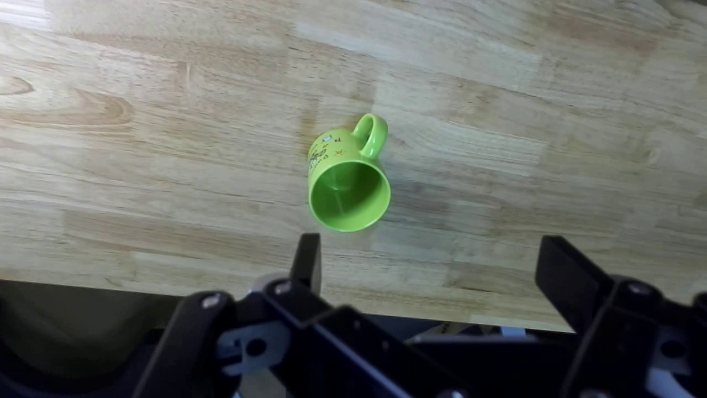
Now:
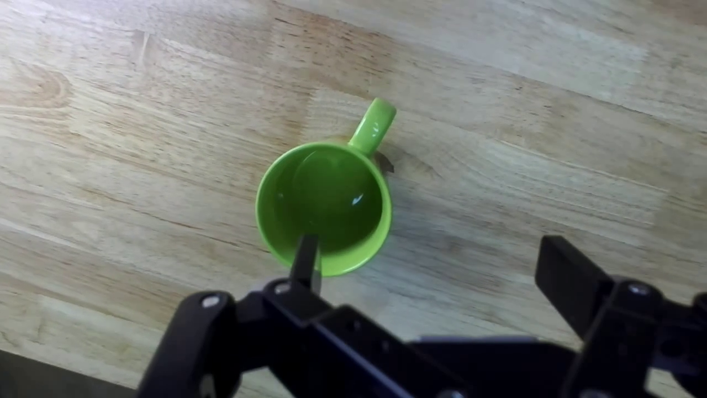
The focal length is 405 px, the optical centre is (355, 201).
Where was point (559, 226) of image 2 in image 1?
[484, 169]
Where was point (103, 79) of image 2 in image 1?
[157, 100]
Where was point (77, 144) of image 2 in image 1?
[144, 148]
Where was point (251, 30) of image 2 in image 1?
[271, 57]
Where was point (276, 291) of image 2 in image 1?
on the gripper
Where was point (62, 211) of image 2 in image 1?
[139, 195]
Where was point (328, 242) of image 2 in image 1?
[345, 201]
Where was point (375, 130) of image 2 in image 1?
[378, 145]
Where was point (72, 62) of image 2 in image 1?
[130, 89]
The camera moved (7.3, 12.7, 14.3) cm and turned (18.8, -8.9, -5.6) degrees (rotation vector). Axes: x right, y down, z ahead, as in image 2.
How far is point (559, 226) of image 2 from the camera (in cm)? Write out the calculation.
Same point in image 1: (484, 169)
Lens distortion: small
Without the rotation = (484, 169) rotated by (-18.8, 8.9, 5.6) degrees = (560, 324)
Disparity in y = 324 − 226 = 98 px
Pixels from centre = 324 − 201 = 123 px
Depth = (focal length × move down − pixels from centre × move ahead) / disparity = (405 × 12.7 − 123 × 14.3) / 98 = (5143.5 − 1758.9) / 98 = 3384.6 / 98 = 34.5 cm
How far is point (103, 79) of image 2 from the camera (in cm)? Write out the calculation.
Same point in image 1: (157, 100)
Lens distortion: small
Without the rotation = (157, 100) rotated by (-18.8, 8.9, 5.6) degrees = (239, 223)
Disparity in y = 223 − 79 = 144 px
Pixels from centre = 223 − 201 = 22 px
Depth = (focal length × move down − pixels from centre × move ahead) / disparity = (405 × 12.7 − 22 × 14.3) / 144 = (5143.5 − 314.6) / 144 = 4828.9 / 144 = 33.5 cm
